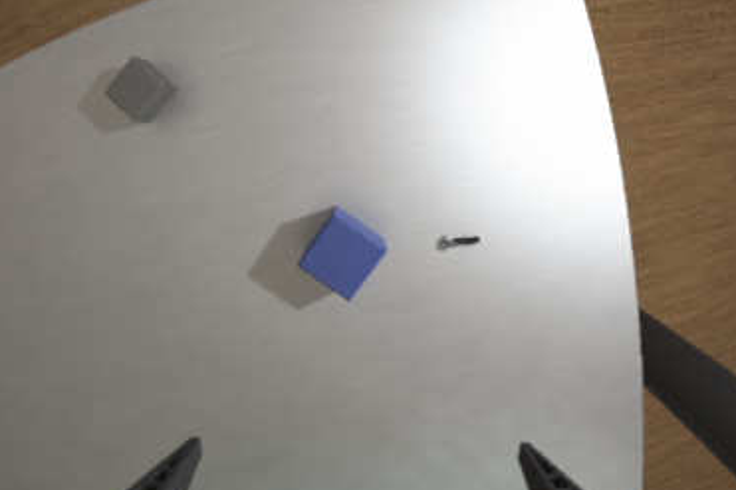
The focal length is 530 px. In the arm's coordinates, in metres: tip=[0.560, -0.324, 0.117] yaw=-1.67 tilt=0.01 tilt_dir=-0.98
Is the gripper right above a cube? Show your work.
Cube: at (342, 252)
Going straight down, the gripper lands at: (360, 262)
Offset right in the image ~ -0.012 m
Offset up in the image ~ 0.006 m
Image right, in the arm's axes = (cos(yaw), sin(yaw)) = (cos(-1.67), sin(-1.67)) = (-0.099, -0.995)
Image up, in the arm's axes = (-sin(yaw), cos(yaw)) = (0.995, -0.099)
Move = offset right * image right + offset up * image up = -0.012 * (-0.099, -0.995) + 0.006 * (0.995, -0.099) = (0.007, 0.011) m
New position = tip + move = (0.560, -0.324) + (0.007, 0.011) = (0.567, -0.313) m
Distance to move = sqrt(0.007**2 + 0.011**2) = 0.013 m
Lined up (within 0.02 m)? 0.013 < 0.02, so yes
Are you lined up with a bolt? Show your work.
Bolt: at (461, 241)
Going straight down, the gripper lands at: (360, 262)
Offset right in the image ~ 0.071 m
Offset up in the image ~ 0.008 m
Image right, in the arm's axes = (cos(yaw), sin(yaw)) = (cos(-1.67), sin(-1.67)) = (-0.099, -0.995)
Image up, in the arm's axes = (-sin(yaw), cos(yaw)) = (0.995, -0.099)
Move = offset right * image right + offset up * image up = 0.071 * (-0.099, -0.995) + 0.008 * (0.995, -0.099) = (0.001, -0.071) m
New position = tip + move = (0.560, -0.324) + (0.001, -0.071) = (0.561, -0.395) m
Distance to move = sqrt(0.001**2 + (-0.071)**2) = 0.071 m
Lined up (within 0.02 m)? 0.071 >= 0.02, so no
